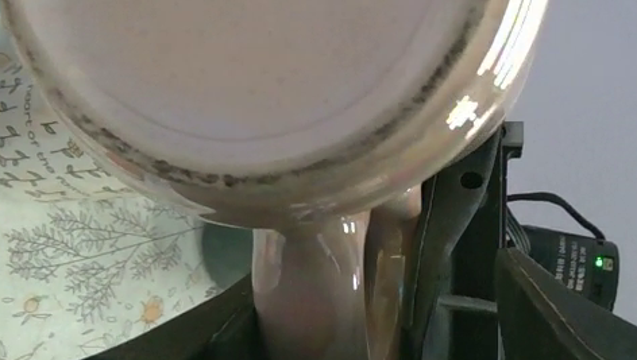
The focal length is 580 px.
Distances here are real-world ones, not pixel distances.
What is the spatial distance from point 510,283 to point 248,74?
79mm

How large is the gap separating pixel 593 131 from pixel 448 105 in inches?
30.19

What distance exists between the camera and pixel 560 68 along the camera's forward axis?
0.763m

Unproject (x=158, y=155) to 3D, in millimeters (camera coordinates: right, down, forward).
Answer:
(-21, -3, 82)

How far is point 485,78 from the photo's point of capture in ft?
0.232

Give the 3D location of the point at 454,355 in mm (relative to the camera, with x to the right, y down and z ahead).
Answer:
(43, 55, 178)

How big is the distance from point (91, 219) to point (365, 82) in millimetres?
375

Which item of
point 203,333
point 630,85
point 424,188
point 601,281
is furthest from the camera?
point 630,85

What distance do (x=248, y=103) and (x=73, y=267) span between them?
35.8cm

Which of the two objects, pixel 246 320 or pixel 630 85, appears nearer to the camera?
pixel 246 320

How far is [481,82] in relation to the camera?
71mm

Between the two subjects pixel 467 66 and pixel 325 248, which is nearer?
pixel 467 66

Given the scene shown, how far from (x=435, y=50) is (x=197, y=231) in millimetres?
438

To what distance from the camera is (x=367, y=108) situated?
7.3 centimetres

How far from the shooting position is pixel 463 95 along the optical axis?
71 millimetres

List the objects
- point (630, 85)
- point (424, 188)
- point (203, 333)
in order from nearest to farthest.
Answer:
point (203, 333), point (424, 188), point (630, 85)

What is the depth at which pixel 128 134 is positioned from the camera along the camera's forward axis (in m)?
0.083

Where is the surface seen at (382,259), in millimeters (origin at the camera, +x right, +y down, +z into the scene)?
(17, 20, 149)

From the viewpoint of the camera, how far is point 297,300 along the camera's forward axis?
10.0 centimetres

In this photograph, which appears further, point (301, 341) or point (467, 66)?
point (301, 341)

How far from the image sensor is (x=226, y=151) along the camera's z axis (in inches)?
3.11

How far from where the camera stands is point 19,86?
0.323 meters

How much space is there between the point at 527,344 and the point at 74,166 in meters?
0.262
